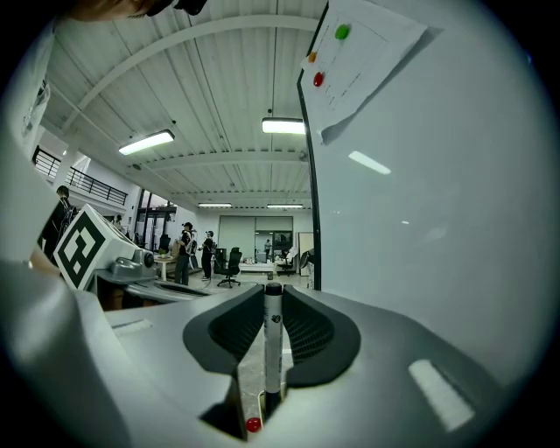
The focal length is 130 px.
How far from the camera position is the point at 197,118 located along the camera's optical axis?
1.408 metres

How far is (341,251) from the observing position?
5.80 inches

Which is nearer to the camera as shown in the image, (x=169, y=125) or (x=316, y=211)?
(x=316, y=211)

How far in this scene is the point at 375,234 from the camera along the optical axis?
100 millimetres

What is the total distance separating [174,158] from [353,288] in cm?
326.1

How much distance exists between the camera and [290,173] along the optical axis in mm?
3003

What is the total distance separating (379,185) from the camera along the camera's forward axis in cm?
9.6

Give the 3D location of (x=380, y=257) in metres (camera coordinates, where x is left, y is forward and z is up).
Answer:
(-0.087, 0.094, -0.030)

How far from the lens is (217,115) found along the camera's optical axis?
1.418m

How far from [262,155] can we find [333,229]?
242.6 centimetres

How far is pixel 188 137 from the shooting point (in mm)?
1729

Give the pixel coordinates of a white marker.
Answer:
(273, 340)

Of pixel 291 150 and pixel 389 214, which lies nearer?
pixel 389 214

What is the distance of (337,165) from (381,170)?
73 mm

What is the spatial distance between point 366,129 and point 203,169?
131.06 inches

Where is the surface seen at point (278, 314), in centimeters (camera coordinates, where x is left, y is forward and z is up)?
(-0.1, 9.7, -7.8)

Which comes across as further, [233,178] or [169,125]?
[233,178]

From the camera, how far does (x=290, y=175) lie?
309.7 centimetres
